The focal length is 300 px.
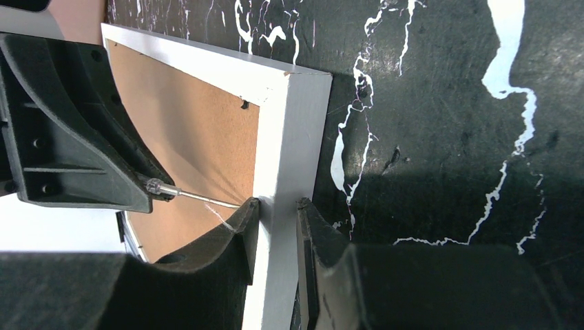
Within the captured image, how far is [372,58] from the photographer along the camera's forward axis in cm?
11.4

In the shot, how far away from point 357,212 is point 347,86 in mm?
55

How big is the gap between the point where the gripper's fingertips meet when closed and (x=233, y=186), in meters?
0.047

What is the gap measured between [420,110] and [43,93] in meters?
0.197

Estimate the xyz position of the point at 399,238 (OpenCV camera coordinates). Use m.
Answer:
(0.042, 0.028, 0.118)

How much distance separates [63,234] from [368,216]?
2.881ft

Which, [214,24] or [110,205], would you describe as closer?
[110,205]

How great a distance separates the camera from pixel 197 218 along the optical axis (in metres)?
0.246

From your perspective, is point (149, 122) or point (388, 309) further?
point (149, 122)

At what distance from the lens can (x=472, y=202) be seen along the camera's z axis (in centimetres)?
9.4

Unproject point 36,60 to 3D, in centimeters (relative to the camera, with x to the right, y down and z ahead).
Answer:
(-14.6, -6.1, 16.8)

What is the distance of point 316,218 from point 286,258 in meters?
0.062

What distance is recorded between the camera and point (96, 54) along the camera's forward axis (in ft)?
0.674

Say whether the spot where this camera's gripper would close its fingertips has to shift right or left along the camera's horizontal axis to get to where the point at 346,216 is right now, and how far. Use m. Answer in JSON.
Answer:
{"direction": "right", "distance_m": 0.033}

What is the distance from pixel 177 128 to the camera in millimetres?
246

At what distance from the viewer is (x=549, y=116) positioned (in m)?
0.076

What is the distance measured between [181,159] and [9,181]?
10.7 cm

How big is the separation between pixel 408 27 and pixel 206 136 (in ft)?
0.472

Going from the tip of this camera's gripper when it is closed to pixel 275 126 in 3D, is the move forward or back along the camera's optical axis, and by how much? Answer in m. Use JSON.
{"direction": "back", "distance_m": 0.020}

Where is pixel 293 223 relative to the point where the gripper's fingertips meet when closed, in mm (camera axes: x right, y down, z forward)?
(8, 11, 4)

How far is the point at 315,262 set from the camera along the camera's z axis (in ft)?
0.247

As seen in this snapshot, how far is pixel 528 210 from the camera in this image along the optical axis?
0.271 feet

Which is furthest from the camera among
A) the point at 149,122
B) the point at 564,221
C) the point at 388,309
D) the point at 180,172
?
the point at 149,122

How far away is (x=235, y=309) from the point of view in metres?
0.093

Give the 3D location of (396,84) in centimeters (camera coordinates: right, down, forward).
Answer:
(3.8, -3.1, 10.8)

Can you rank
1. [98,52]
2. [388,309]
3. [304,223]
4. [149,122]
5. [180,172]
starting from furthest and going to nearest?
[149,122], [180,172], [98,52], [304,223], [388,309]

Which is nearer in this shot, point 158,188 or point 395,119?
point 395,119
